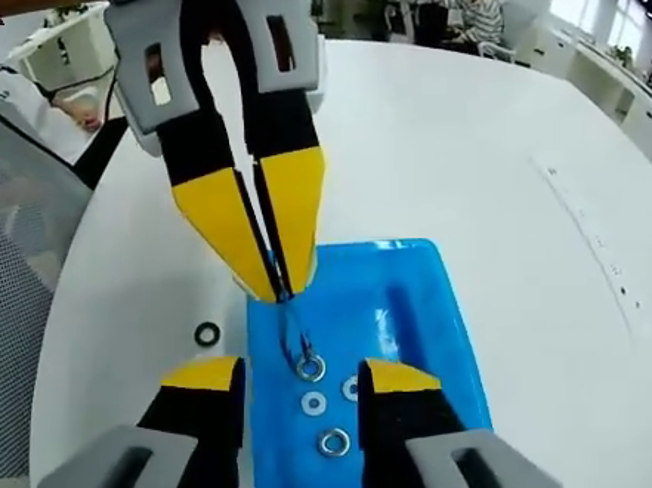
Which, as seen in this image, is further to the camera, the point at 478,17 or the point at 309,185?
the point at 478,17

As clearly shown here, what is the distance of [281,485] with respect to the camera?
143mm

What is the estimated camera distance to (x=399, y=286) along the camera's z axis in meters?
0.228

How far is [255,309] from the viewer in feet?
0.576

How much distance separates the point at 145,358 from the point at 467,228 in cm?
29.9

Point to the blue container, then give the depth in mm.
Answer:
(422,305), 207 mm

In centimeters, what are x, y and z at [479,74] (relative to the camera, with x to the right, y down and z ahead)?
(35.0, -36.6, 56.0)

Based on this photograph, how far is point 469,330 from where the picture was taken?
0.220 m

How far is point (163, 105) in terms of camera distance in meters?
0.086

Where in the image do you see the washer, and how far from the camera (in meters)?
[311, 367], 0.195 meters

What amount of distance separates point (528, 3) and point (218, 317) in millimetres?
4575

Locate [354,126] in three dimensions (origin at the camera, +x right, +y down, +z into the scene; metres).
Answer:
(0.037, -0.148, 0.374)

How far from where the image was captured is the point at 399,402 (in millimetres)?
80

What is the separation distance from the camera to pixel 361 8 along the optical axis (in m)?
1.976

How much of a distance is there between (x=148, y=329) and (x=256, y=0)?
0.220 meters

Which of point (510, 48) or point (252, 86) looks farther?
point (510, 48)

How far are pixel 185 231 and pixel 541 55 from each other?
143.61 inches

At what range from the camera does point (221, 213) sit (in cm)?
9.2
